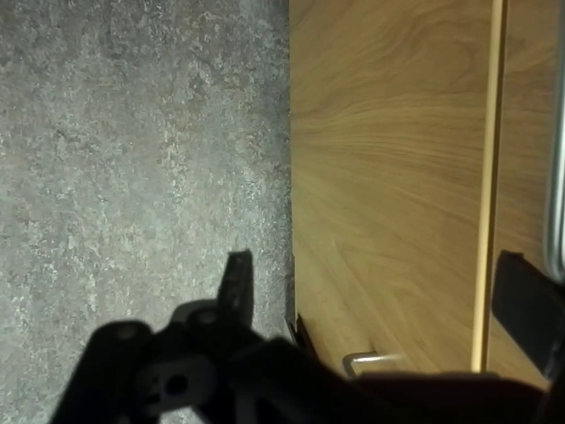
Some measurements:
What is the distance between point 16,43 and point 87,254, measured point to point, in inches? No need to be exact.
15

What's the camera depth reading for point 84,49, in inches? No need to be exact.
31

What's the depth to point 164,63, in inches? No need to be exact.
32

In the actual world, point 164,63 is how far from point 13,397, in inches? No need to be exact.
27

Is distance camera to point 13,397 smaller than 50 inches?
Yes.

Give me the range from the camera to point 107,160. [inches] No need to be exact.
33

